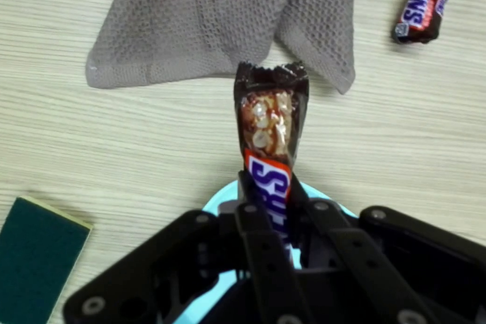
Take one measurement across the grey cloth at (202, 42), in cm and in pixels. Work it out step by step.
Physical span: about 21.8 cm
Edge pixels: (94, 42), (353, 42)
Span in pixels = 353 - 94 = 259 px
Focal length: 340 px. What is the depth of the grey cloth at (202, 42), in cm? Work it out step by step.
Depth = focal length * physical span / span in pixels = 340 * 21.8 / 259 = 28.6 cm
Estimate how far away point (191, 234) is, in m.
0.11
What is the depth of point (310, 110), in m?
0.31
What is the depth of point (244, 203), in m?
0.13
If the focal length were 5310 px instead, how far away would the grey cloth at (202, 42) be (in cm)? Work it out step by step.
Depth = focal length * physical span / span in pixels = 5310 * 21.8 / 259 = 446.9 cm
